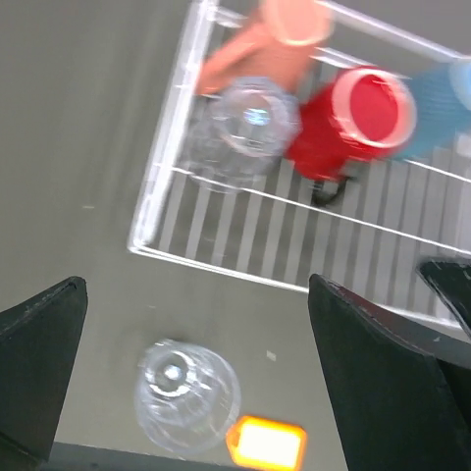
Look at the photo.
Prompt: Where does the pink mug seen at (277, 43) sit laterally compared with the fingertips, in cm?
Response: Right: 6 centimeters.

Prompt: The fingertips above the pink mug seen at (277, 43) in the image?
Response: No.

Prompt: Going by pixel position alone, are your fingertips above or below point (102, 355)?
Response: Above.

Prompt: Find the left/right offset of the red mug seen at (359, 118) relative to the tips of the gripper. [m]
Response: Right: 0.14 meters.

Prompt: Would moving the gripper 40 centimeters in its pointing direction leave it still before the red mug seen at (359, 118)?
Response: No.

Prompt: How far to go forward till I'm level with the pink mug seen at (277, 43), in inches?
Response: 9 inches.

